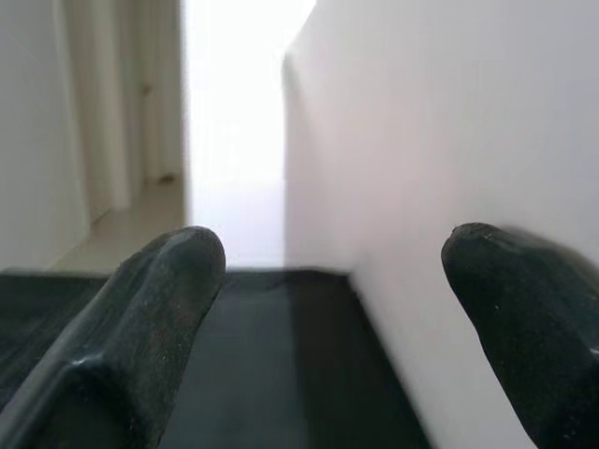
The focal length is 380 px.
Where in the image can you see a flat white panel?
(449, 140)

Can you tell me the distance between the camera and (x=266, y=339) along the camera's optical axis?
454mm

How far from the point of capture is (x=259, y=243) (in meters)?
0.59

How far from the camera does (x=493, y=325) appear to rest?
0.08m

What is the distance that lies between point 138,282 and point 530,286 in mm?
70

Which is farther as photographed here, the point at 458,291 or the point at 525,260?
the point at 458,291

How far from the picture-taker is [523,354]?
6.8 centimetres

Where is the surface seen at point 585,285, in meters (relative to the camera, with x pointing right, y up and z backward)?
(0.047, -0.011, -0.063)

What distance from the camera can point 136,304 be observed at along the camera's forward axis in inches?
2.50

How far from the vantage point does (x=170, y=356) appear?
0.07 meters

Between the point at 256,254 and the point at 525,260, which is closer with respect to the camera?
the point at 525,260

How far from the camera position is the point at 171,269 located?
7.2 cm

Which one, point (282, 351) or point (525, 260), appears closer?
point (525, 260)

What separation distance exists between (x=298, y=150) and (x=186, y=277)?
49.3 cm

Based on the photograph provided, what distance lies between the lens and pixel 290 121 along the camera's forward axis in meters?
0.54

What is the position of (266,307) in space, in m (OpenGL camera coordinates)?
(-0.051, -0.116, -0.522)
